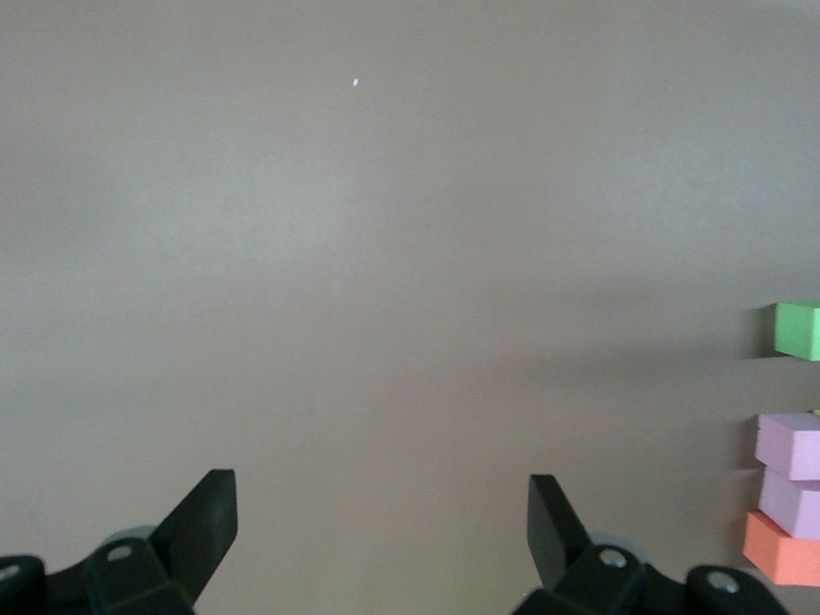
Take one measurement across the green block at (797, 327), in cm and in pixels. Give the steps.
Real size ≈ 6.2 cm
Edges: (797, 303), (797, 356)
Size in pixels = 356 − 303 = 53 px
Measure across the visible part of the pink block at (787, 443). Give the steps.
Real size ≈ 7.4 cm
Edges: (787, 414), (787, 477)
Size in pixels = 477 − 414 = 63 px
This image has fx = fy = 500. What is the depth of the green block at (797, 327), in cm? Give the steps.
Depth = focal length × real size / size in pixels = 500 × 6.2 / 53 = 58.5 cm
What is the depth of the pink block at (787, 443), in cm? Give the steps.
Depth = focal length × real size / size in pixels = 500 × 7.4 / 63 = 58.7 cm
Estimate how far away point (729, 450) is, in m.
0.62
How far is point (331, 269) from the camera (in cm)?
61.3
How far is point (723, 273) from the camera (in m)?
0.59
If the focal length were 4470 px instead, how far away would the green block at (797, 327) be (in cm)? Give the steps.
Depth = focal length × real size / size in pixels = 4470 × 6.2 / 53 = 522.9 cm
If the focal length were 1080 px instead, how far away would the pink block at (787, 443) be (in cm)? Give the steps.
Depth = focal length × real size / size in pixels = 1080 × 7.4 / 63 = 126.9 cm
